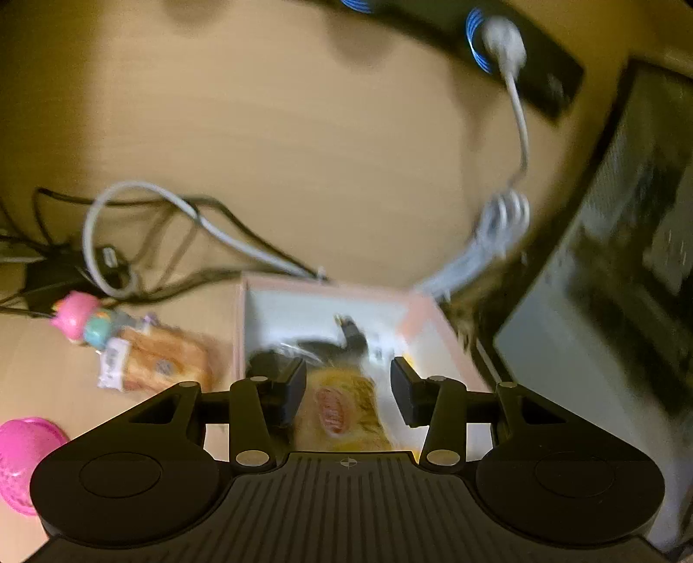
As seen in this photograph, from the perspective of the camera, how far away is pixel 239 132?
252 millimetres

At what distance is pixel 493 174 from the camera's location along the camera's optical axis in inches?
12.61

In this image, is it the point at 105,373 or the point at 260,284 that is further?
the point at 260,284

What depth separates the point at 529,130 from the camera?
287 mm

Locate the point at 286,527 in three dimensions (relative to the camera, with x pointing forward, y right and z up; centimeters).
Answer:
(4.3, -1.0, -4.1)

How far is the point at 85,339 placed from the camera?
0.671 feet

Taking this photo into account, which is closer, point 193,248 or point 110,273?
point 110,273

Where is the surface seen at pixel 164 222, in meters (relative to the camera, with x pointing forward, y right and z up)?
(0.286, -0.185, 0.064)

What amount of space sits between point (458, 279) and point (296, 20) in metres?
0.311

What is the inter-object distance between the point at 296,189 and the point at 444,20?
21.2 centimetres

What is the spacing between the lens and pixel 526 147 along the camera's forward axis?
0.729ft

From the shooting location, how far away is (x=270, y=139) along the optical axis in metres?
0.262

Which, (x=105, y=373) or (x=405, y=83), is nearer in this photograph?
(x=105, y=373)

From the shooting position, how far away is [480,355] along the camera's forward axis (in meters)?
0.364

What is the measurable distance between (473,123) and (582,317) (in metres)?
0.240

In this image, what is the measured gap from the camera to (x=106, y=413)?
18.0cm

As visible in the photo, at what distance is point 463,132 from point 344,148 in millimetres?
122

